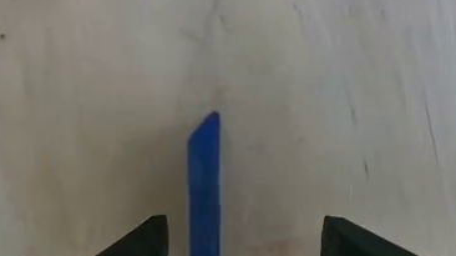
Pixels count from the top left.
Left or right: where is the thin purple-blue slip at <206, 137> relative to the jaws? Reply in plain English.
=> Compared with the jaws, the thin purple-blue slip at <206, 137> is off to the left.
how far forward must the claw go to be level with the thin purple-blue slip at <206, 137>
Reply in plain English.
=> The axial distance from the jaws to the thin purple-blue slip at <206, 137> is 0.7 cm.
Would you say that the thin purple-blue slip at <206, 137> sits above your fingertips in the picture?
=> Yes.
